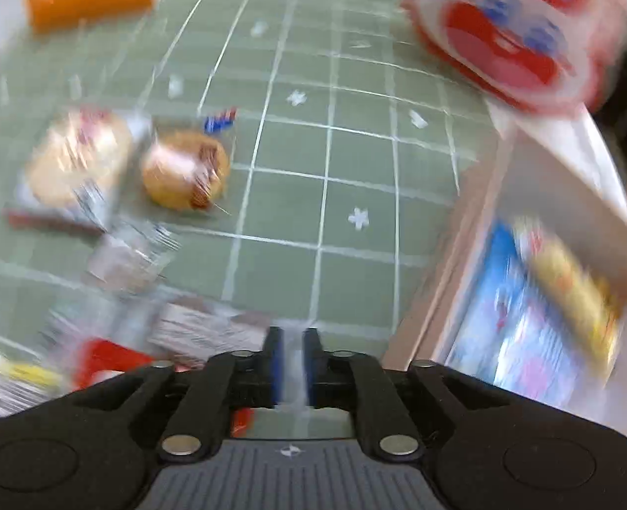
* **the point at (254,304) depth estimate:** 199 mm
* **the point at (41,176)/the point at (575,69) closer to camera:** the point at (41,176)
* **the point at (363,23) depth value:** 319 mm
